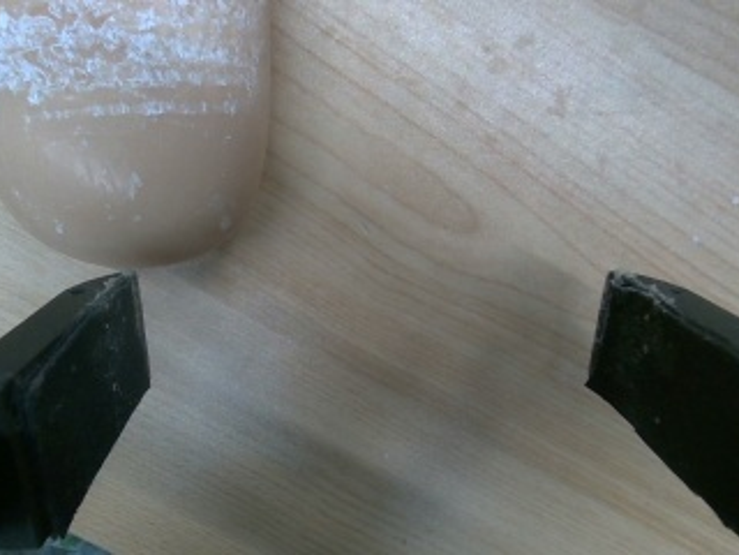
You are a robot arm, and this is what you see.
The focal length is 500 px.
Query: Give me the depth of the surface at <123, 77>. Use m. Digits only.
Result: 0.079
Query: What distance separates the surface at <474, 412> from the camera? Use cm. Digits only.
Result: 12.3
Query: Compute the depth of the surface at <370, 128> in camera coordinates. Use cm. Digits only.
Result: 10.7
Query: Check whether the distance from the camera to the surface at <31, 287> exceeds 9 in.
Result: no
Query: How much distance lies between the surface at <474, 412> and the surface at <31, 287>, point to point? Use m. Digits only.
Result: 0.112
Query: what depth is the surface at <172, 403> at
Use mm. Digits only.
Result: 123
